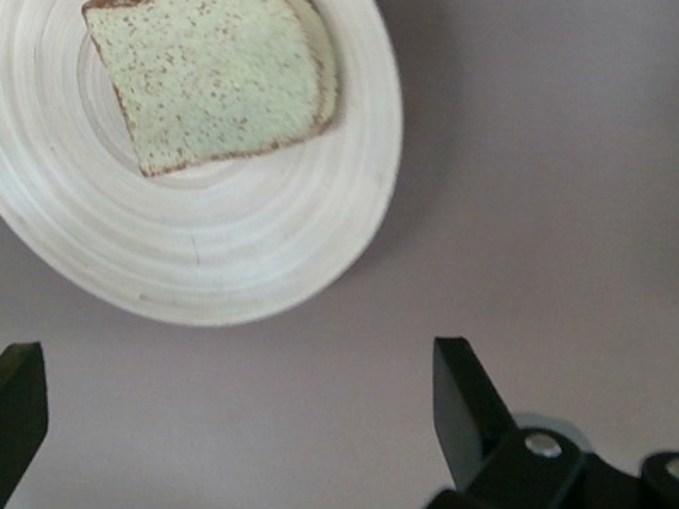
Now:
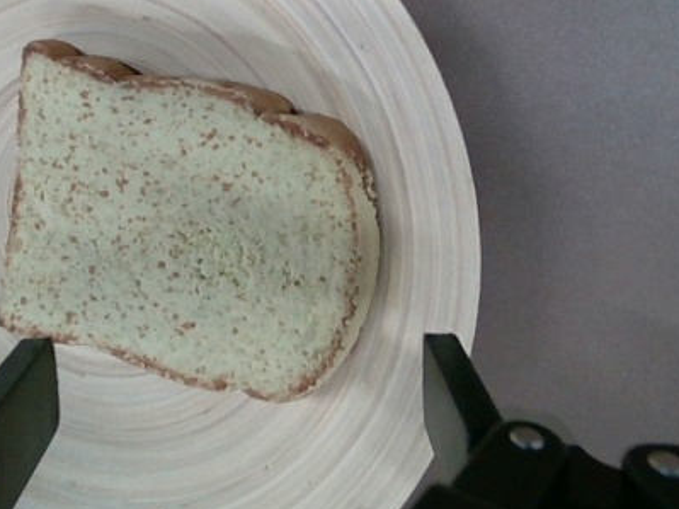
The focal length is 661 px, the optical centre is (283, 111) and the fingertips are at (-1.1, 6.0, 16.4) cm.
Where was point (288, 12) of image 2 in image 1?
out of view
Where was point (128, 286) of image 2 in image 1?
[202, 116]
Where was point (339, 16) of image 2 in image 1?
out of view
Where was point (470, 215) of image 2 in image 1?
out of view
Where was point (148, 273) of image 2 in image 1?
[208, 103]
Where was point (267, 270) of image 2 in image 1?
[268, 67]
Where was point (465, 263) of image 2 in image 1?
[369, 9]
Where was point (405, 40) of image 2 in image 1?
out of view
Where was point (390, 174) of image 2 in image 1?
out of view
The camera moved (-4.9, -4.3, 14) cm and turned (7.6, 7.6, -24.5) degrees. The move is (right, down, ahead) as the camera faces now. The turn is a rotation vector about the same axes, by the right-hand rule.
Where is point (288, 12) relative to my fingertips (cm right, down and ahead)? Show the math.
Same point in image 1: out of view, so can't triangulate
Depth ≈ 22.0 cm
Right of the camera = (x - centre x) * depth / focal length = (288 - 283) * 22.0 / 661 = 0.2 cm
Down from the camera = (y - centre y) * depth / focal length = (12 - 111) * 22.0 / 661 = -3.3 cm
From the fingertips = (right, down, depth) - fingertips = (0.2, -3.3, 22.0) - (-1.1, 6.0, 16.4) = (1.3, -9.3, 5.6) cm
Would closing now pinch that exact spot? no
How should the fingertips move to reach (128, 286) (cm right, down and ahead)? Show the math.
Same point in image 1: (202, 116)
Lens distortion: small
Corrected for the turn = (202, 116) rotated by (-7.6, -7.6, 24.5) degrees = (99, 149)
Disparity in y = 149 - 286 = -137 px
Pixels from centre = 149 - 111 = 38 px
Depth = (focal length * move down - pixels from centre * move ahead) / disparity = (661 * (-4.3) - 38 * 14) / (-137) = (-2842.3 - 532) / (-137) = -3374.3 / (-137) = 24.6 cm
Right of the camera = (x - centre x) * depth / focal length = (128 - 283) * 24.6 / 661 = -5.8 cm
Down from the camera = (y - centre y) * depth / focal length = (286 - 111) * 24.6 / 661 = 6.5 cm
From the fingertips = (right, down, depth) - fingertips = (-5.8, 6.5, 24.6) - (-1.1, 6.0, 16.4) = (-4.7, 0.5, 8.2) cm
Would closing now pinch that exact spot? no
